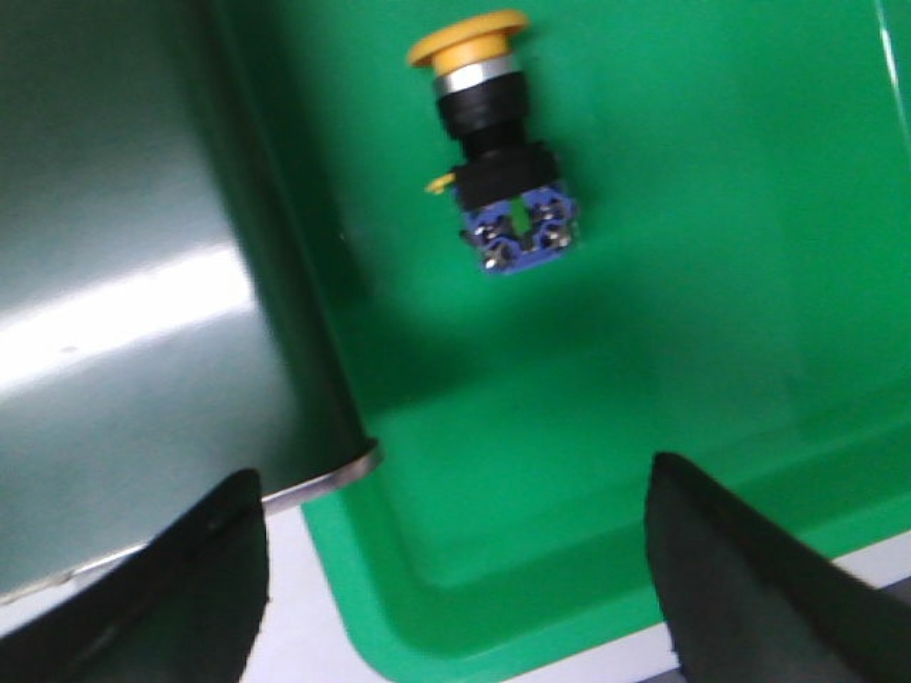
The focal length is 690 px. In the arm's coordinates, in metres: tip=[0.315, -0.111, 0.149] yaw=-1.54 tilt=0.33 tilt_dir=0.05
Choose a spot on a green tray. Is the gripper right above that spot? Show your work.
Green tray: pixel (722, 323)
Where the gripper would land: (463, 403)
Offset right in the image ≈ 0.094 m
Offset up in the image ≈ 0.025 m
Image right, in the arm's axes = (cos(yaw), sin(yaw)) = (cos(-1.54), sin(-1.54)) = (0.031, -1.000)
Image up, in the arm's axes = (-sin(yaw), cos(yaw)) = (1.000, 0.031)
Move = offset right * image right + offset up * image up = 0.094 * (0.031, -1.000) + 0.025 * (1.000, 0.031) = (0.028, -0.093) m
Goal = tip + move = (0.315, -0.111) + (0.028, -0.093) = (0.343, -0.204) m
Length of the move = sqrt(0.028^2 + (-0.093)^2) = 0.097 m
Lined up (within 0.02 m)? 0.097 >= 0.02, so no
